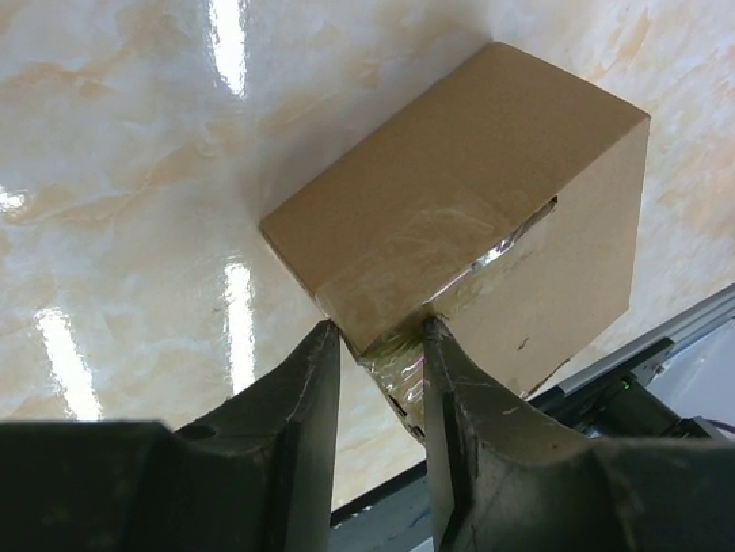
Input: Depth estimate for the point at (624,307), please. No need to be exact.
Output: about 21 centimetres
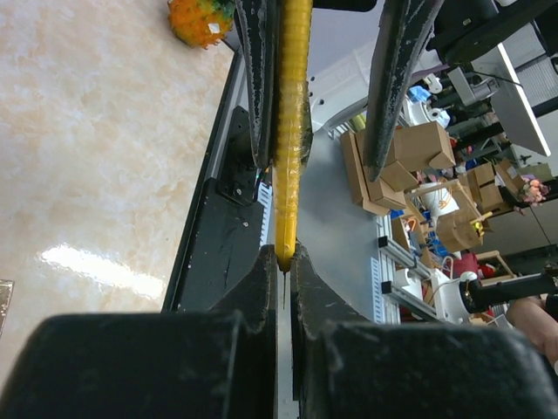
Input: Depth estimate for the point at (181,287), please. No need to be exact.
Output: about 44 centimetres
